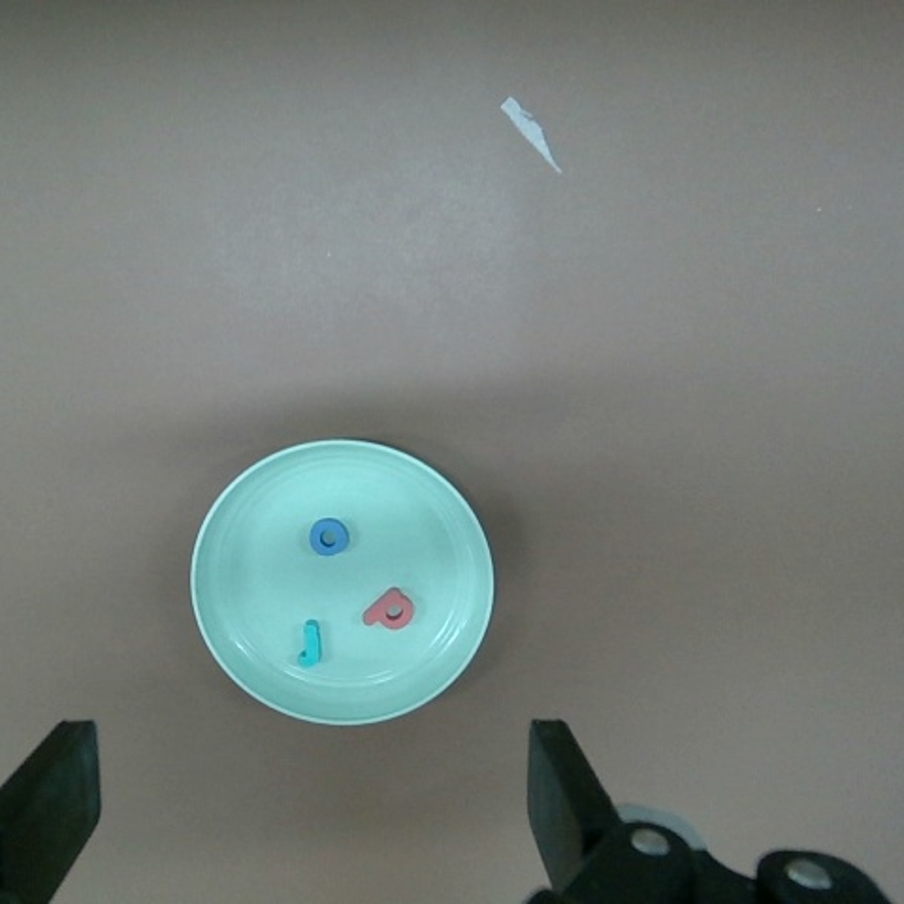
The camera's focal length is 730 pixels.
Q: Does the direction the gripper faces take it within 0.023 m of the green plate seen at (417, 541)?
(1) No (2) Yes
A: (1) No
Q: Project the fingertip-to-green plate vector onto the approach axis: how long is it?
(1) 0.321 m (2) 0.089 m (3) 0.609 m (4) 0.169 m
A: (1) 0.321 m
